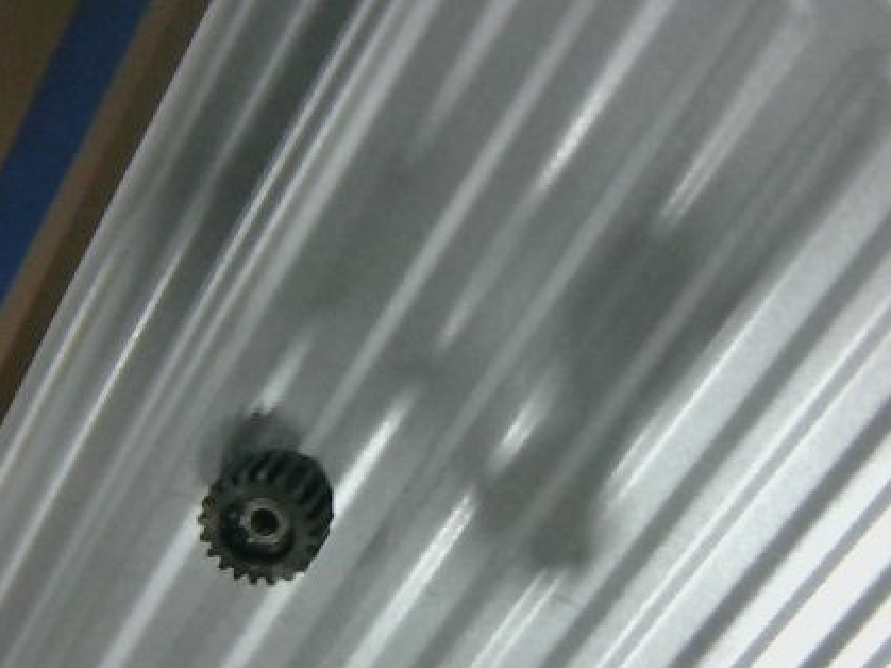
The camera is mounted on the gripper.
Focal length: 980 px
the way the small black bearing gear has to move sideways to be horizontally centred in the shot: right.
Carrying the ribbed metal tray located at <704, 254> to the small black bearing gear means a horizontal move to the left in the frame.
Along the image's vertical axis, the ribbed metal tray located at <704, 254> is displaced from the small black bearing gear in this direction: up.
